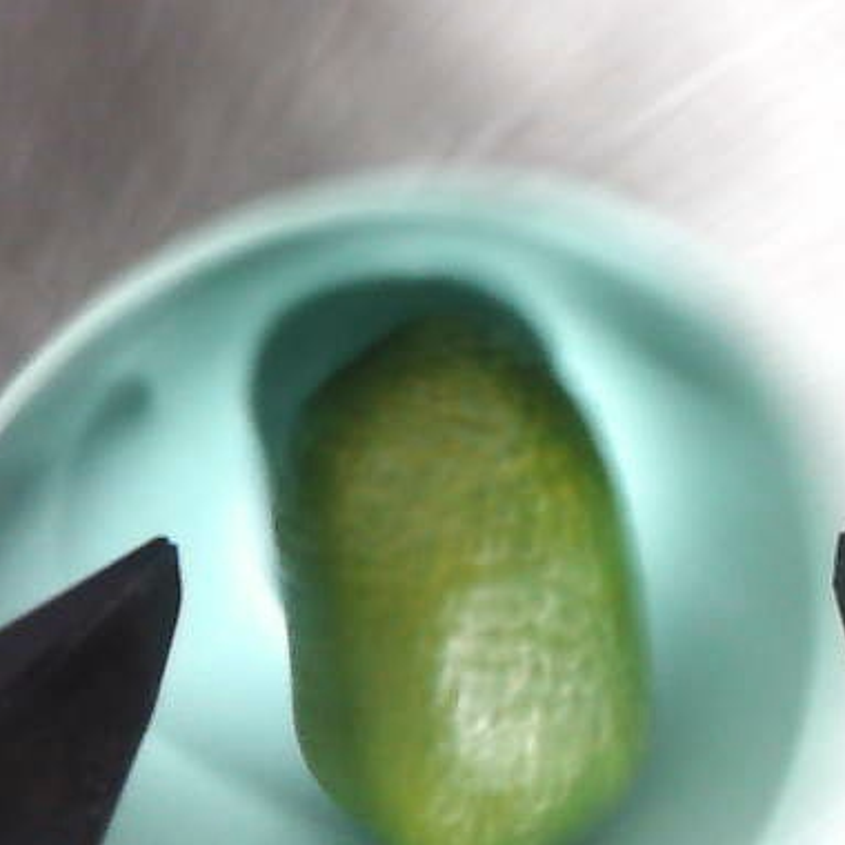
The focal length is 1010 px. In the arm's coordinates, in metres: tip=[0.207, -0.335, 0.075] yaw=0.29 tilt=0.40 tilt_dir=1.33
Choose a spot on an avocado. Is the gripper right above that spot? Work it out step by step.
Avocado: at (463, 594)
Where the gripper would land: (488, 522)
Error right in the image ≈ -0.003 m
Error up in the image ≈ -0.010 m
Image right, in the arm's axes = (cos(yaw), sin(yaw)) = (cos(0.29), sin(0.29)) = (0.958, 0.286)
Image up, in the arm's axes = (-sin(yaw), cos(yaw)) = (-0.286, 0.958)
Move = error right * image right + error up * image up = -0.003 * (0.958, 0.286) + (-0.010) * (-0.286, 0.958) = (0.000, -0.010) m
Goal = tip + move = (0.207, -0.335) + (0.000, -0.010) = (0.207, -0.345) m
Distance to move = sqrt(0.000^2 + (-0.010)^2) = 0.010 m
Lined up (within 0.02 m)? 0.010 < 0.02, so yes
